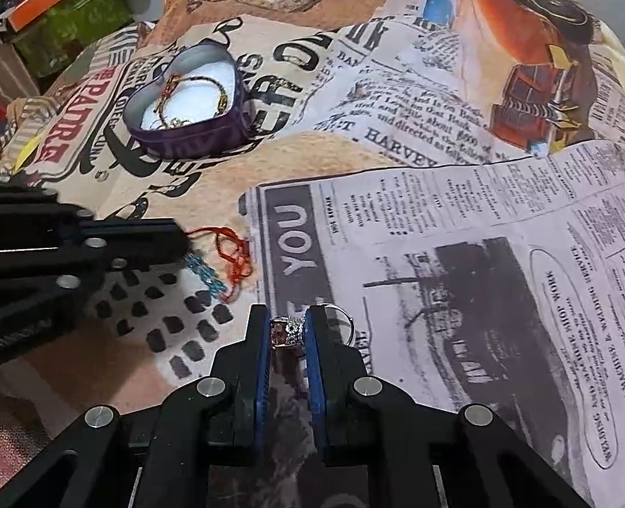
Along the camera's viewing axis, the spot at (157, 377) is 5.1 in out.
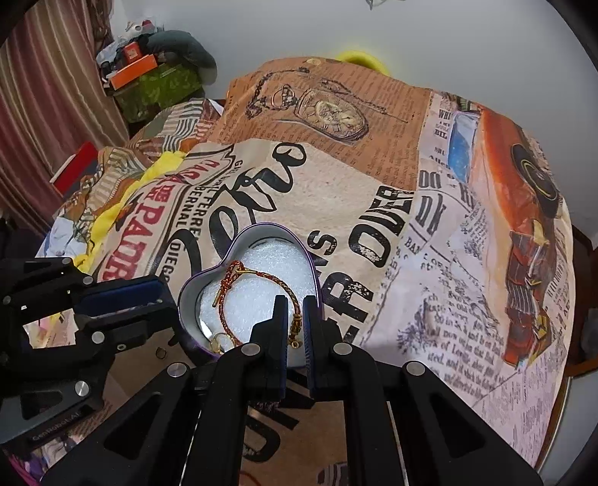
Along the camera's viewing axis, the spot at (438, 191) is 9.3 in out.
